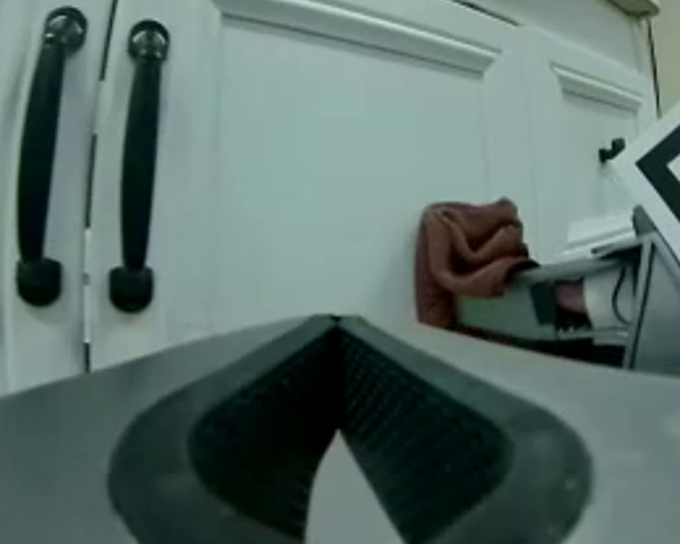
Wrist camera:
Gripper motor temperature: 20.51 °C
<question>What's the depth of pixel (289, 145) in this frame? Round it.</question>
<answer>Roughly 0.19 m.</answer>
<question>Looking at this photo, would you say the cloth at (469, 255) is nearer to the camera than the handles at (139, 168)? Yes or no?</question>
<answer>No.</answer>
<question>Can you tell how far pixel (655, 354) is from the camera? Round it.</question>
<answer>Roughly 0.13 m.</answer>
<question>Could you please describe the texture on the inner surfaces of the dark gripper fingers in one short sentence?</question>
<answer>The inner surfaces have a fine, bumpy, grid-like texture.</answer>
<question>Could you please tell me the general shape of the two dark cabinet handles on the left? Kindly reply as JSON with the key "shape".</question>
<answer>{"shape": "long vertical bar"}</answer>
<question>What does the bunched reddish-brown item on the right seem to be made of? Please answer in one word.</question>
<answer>Fabric</answer>
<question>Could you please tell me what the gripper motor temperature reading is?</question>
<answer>It is 20.51 °C.</answer>
